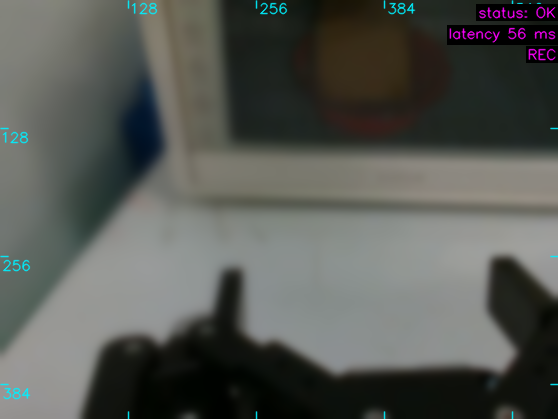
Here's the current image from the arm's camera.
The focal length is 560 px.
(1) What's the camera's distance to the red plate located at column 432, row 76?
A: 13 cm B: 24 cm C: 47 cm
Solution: C
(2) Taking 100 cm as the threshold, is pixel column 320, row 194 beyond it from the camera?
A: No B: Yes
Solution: A
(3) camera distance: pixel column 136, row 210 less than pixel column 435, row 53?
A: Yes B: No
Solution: B
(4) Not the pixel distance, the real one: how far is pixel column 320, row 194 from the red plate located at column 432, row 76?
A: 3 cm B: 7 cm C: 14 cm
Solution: C
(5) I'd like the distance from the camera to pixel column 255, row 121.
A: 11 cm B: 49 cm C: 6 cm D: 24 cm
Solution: B
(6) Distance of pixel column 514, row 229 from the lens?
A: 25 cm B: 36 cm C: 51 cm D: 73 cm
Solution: C
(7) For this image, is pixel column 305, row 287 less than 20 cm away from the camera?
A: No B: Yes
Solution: A
